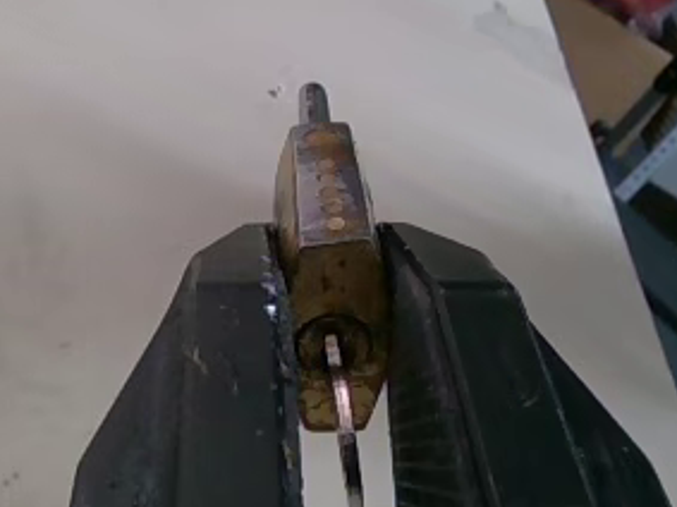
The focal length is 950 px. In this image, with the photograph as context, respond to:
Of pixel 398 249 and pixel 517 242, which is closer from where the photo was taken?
pixel 398 249

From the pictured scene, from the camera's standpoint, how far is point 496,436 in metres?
0.068

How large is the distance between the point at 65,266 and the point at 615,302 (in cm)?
19.8

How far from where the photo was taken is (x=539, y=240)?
12.59 inches

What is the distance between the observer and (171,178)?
22.6 cm

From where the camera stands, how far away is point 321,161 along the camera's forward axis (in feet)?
0.336

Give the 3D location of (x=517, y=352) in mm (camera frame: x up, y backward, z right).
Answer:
(-7, -75, 13)

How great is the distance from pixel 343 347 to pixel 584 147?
32.6 cm

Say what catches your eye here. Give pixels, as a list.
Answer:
- key [343,443]

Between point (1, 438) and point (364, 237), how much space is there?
0.303ft

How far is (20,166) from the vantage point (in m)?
0.199

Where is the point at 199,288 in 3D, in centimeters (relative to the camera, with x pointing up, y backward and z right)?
(-0.3, -8.1, -1.2)

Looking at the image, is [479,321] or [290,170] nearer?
[479,321]

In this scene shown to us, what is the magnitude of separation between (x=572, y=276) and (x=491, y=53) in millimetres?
129

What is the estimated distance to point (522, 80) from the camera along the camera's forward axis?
407 mm

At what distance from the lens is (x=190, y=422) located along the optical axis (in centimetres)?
6.6

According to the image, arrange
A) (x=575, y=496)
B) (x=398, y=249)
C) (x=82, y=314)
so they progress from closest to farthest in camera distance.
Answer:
1. (x=575, y=496)
2. (x=398, y=249)
3. (x=82, y=314)

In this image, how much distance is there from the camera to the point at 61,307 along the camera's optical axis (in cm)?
18.2
